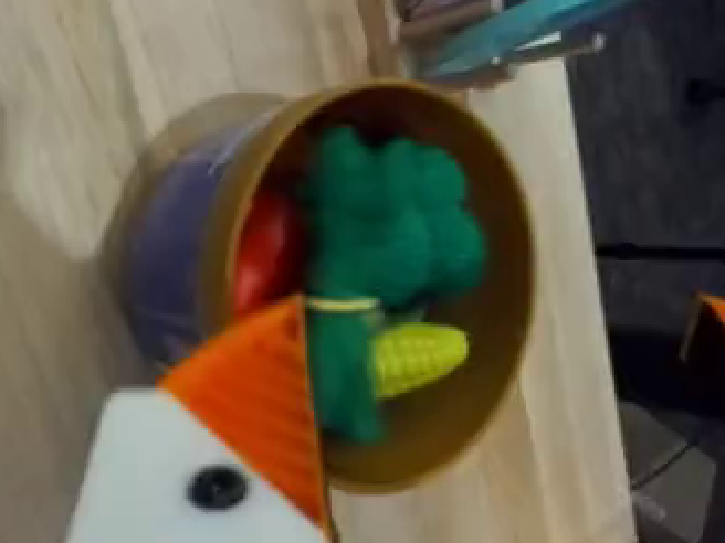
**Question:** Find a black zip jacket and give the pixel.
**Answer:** I can't spot any black zip jacket.

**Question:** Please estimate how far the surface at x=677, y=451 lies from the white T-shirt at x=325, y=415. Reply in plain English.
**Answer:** I can't spot any white T-shirt.

